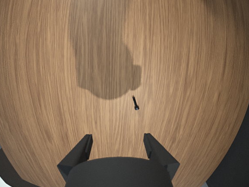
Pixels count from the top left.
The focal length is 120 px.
the bolt at [136, 106]–pixel [119, 46] distance: 12 centimeters.
which nearer pixel [214, 122] or pixel [28, 75]: Pixel [28, 75].
estimated depth of pixel [103, 35]: 21 centimeters.
distance from pixel [98, 67] to pixel [214, 122]: 35 centimeters.
lens-to-bolt at [136, 106] distance: 25 centimeters.
pixel [202, 35] z distance from camera: 21 centimeters.
pixel [119, 46] camera distance: 22 centimeters.
